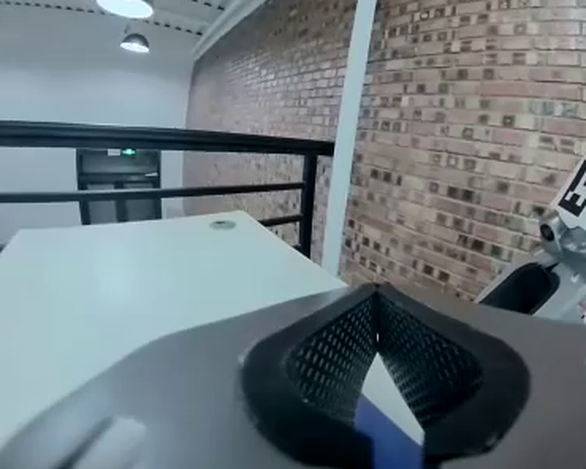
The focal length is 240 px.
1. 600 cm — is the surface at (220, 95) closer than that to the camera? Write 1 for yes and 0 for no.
1
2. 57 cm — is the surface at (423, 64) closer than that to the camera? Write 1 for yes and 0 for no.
0
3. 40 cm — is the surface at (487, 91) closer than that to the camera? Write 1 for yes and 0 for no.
0
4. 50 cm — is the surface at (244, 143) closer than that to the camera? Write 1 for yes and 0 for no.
0
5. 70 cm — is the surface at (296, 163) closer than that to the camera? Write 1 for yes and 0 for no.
0
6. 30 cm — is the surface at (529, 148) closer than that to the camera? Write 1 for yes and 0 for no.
0
